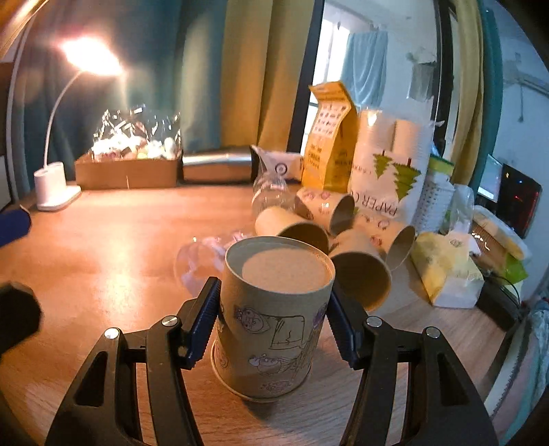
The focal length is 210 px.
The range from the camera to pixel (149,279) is 18.9cm.
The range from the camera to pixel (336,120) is 37.2cm.
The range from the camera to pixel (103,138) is 32.3cm.
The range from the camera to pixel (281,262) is 9.9cm.
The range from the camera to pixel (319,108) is 45.5cm.
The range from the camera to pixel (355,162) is 35.7cm.
